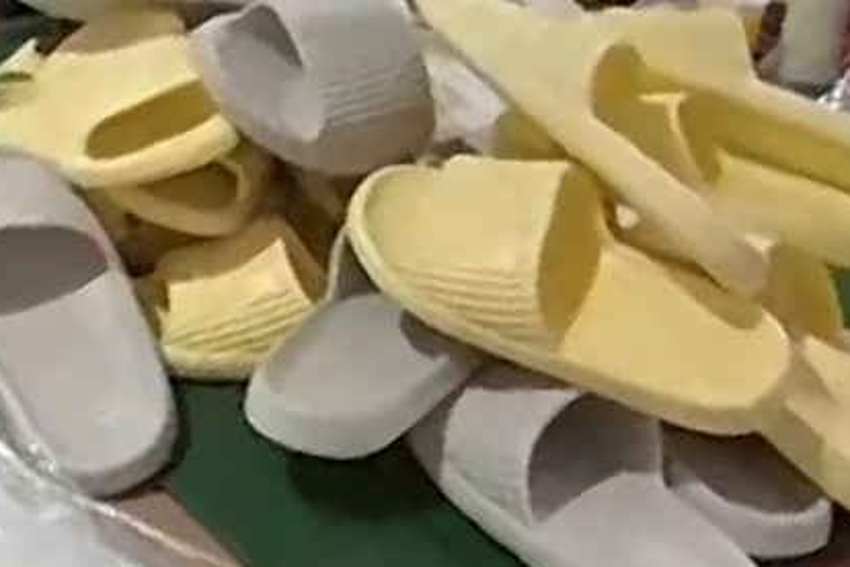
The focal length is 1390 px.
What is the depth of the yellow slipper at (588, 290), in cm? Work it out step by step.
Edge pixels: (357, 190), (792, 361)
True span across the line of sight ≈ 26.3 cm
Span in the image = √((792 − 357)² + (361 − 190)²) = 467 px
Depth = focal length × true span ÷ span in the image = 1390 × 26.3 ÷ 467 = 78.3 cm
